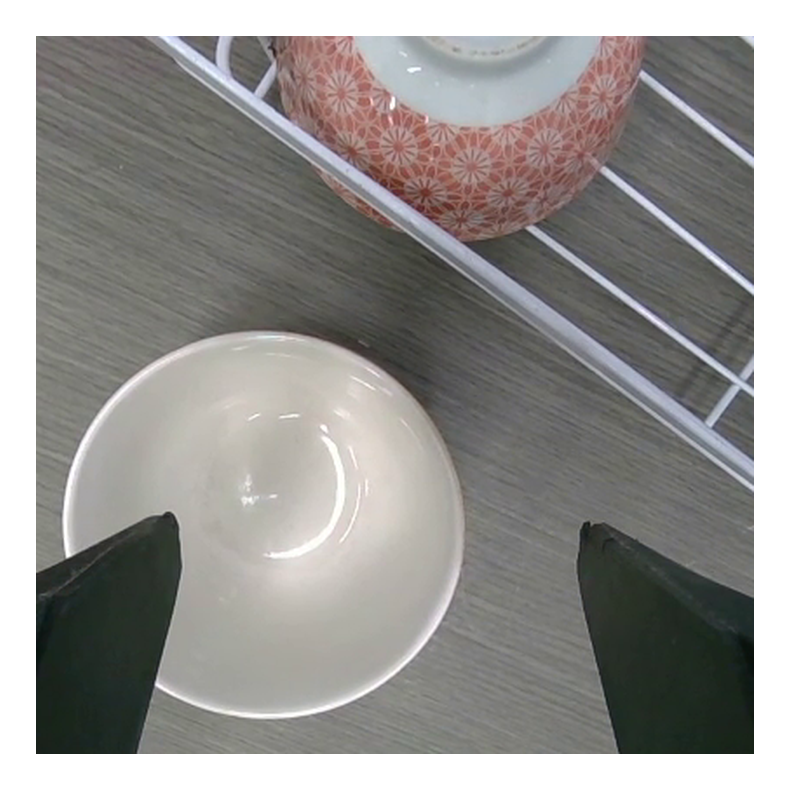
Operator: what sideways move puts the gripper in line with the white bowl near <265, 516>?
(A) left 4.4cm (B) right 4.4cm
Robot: (A) left 4.4cm
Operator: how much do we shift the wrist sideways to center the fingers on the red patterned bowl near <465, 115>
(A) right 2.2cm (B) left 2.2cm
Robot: (A) right 2.2cm
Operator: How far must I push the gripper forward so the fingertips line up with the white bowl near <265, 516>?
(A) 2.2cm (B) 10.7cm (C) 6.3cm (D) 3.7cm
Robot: (C) 6.3cm
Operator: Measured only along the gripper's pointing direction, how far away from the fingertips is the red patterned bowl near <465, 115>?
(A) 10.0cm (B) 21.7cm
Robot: (A) 10.0cm
